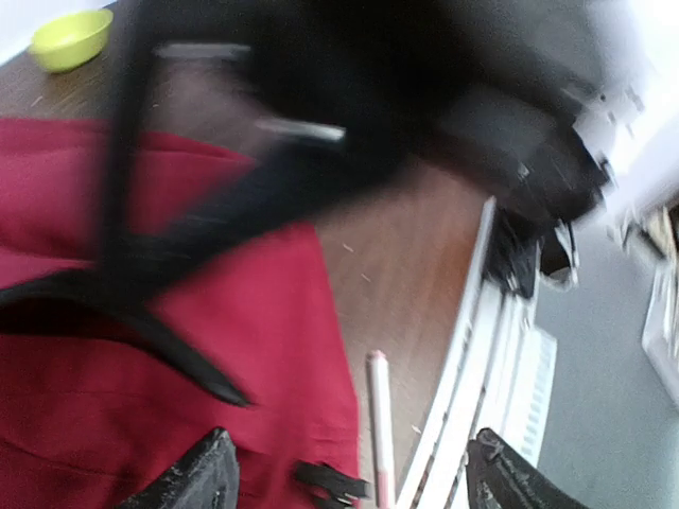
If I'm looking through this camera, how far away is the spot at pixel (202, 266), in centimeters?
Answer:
7.7 cm
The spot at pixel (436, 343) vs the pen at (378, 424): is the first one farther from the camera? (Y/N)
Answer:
Y
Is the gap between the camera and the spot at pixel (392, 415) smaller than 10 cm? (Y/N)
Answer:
N
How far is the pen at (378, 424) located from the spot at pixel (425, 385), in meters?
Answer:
0.056 m
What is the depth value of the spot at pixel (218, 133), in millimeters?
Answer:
339 mm
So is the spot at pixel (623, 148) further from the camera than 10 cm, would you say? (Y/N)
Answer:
Y
